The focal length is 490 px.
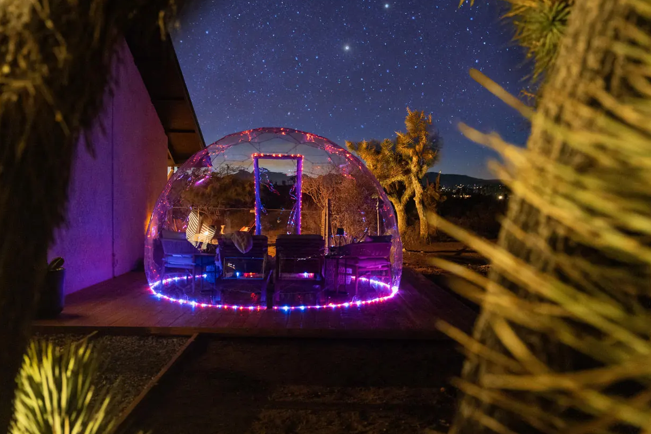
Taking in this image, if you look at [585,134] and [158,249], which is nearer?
[585,134]

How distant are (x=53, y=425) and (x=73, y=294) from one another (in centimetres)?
638

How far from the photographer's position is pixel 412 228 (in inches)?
833

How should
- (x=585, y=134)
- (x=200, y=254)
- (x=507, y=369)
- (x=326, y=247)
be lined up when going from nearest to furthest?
(x=585, y=134) < (x=507, y=369) < (x=200, y=254) < (x=326, y=247)

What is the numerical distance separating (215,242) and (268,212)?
4502 mm

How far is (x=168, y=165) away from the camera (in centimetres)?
1328

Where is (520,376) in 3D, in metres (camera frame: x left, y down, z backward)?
(-0.24, 0.20, -0.60)

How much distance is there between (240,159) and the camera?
36.9 ft

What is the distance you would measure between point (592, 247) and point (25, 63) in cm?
131

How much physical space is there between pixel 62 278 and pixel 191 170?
15.1 ft

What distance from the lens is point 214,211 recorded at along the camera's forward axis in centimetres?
1335

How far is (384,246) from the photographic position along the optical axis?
7475 mm

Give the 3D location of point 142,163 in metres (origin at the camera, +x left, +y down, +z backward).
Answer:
(3.81, -1.10, -10.24)

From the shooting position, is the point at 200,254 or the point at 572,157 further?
the point at 200,254

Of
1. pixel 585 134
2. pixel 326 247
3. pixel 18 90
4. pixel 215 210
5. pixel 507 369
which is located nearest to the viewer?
pixel 585 134

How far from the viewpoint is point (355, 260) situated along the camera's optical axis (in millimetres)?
7475

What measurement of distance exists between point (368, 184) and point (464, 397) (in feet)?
38.8

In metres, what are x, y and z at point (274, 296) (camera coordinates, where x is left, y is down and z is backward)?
(0.79, 1.23, -7.57)

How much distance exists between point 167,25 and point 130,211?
29.8 ft

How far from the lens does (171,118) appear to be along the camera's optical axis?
11.6 metres

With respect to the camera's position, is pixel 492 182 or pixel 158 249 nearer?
pixel 492 182

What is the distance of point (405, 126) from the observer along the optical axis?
18.5 meters

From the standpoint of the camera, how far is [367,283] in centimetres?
921
